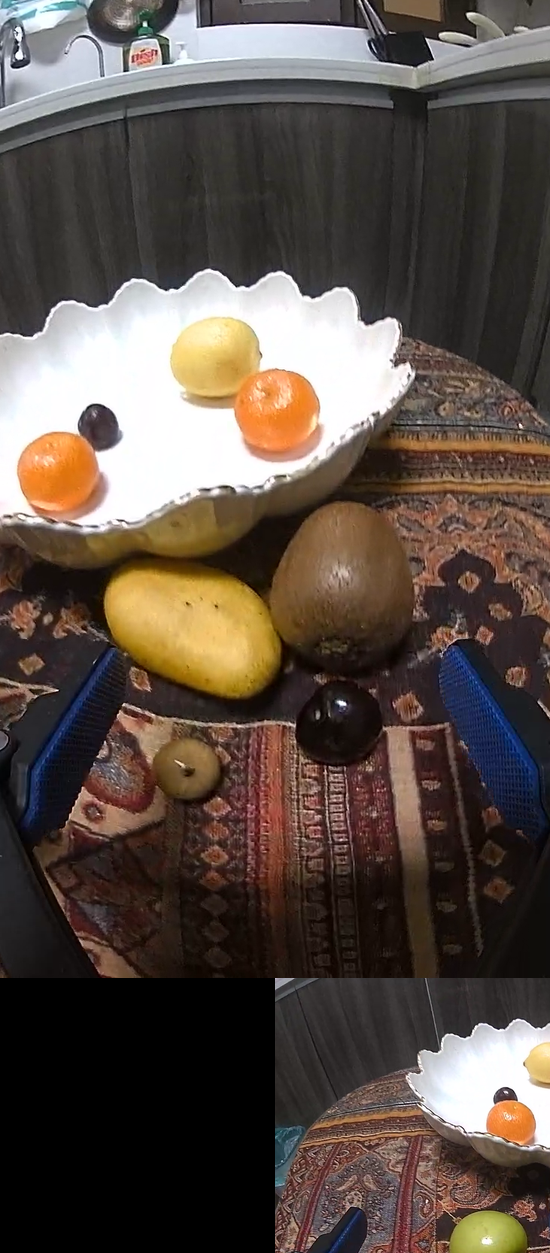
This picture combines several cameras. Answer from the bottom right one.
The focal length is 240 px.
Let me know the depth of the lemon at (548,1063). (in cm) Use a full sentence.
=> As far as I can tell, the lemon at (548,1063) is 25 cm from the camera.
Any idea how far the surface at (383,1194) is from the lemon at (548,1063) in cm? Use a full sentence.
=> Taking depth into account, the surface at (383,1194) and the lemon at (548,1063) are 24 cm apart.
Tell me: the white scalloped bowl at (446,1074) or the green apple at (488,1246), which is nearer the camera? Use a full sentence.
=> The white scalloped bowl at (446,1074) and the green apple at (488,1246) differ in depth, and the closer of them is the green apple.
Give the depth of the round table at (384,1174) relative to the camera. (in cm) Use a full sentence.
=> The depth of the round table at (384,1174) is 23 cm.
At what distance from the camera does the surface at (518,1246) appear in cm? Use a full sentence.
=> From the viewpoint of this photo, the surface at (518,1246) is 11 cm away.
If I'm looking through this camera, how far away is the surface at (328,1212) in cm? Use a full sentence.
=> From where the picture was taken, the surface at (328,1212) is about 21 cm away.
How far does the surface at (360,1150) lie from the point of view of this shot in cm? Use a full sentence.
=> The estimated depth of the surface at (360,1150) from the camera is 28 cm.
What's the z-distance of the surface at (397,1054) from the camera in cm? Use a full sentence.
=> In camera coordinates, the surface at (397,1054) has a depth of 76 cm.
